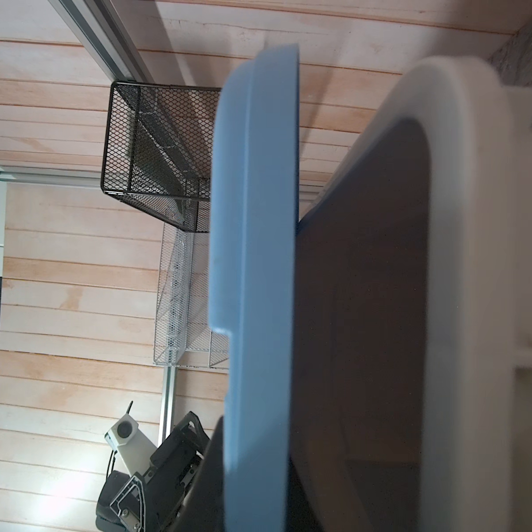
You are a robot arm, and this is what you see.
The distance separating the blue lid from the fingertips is 3.2 inches.
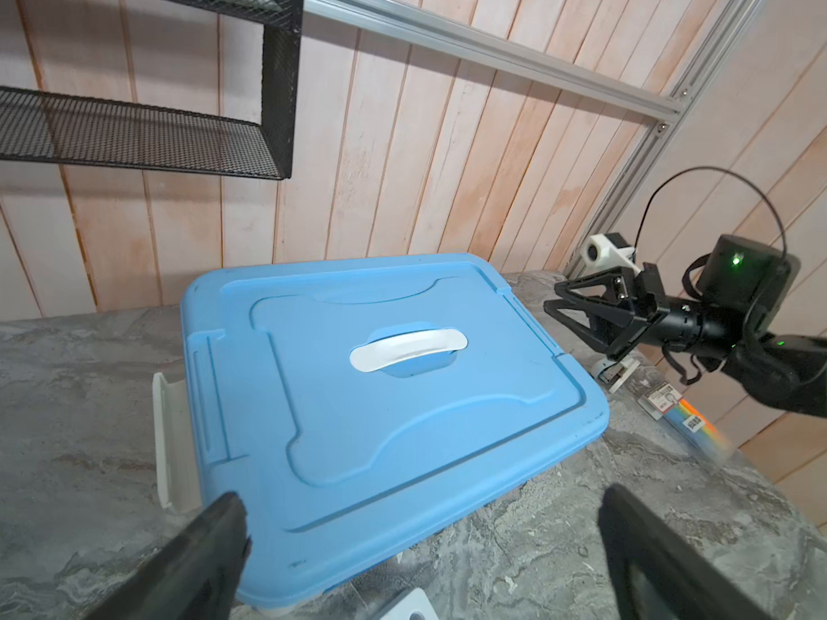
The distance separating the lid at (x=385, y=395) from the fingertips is 7.6 inches.
